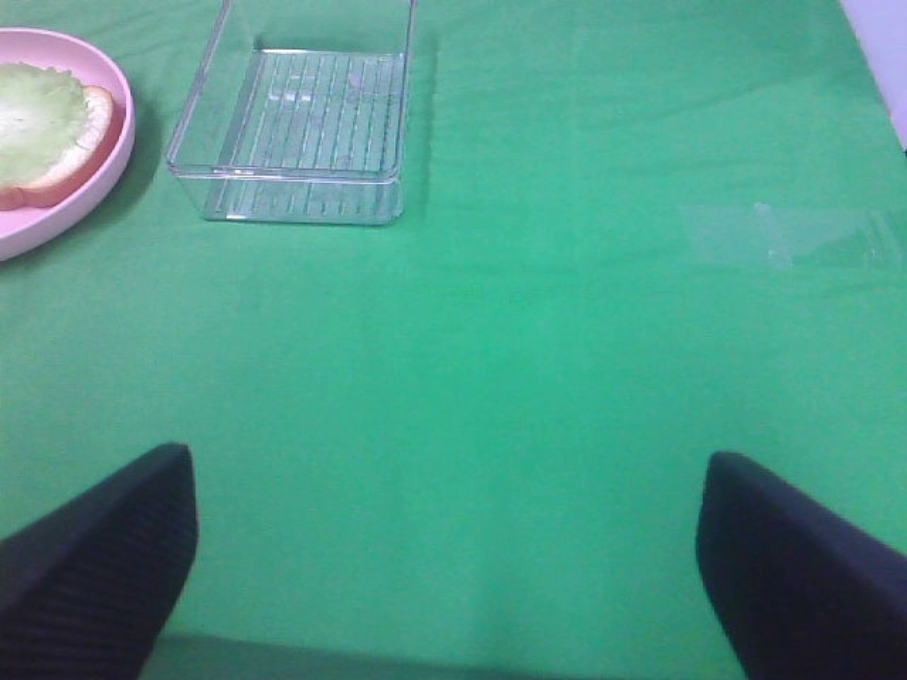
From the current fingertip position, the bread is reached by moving 21.7 cm left, 0.4 cm up and 33.4 cm forward.
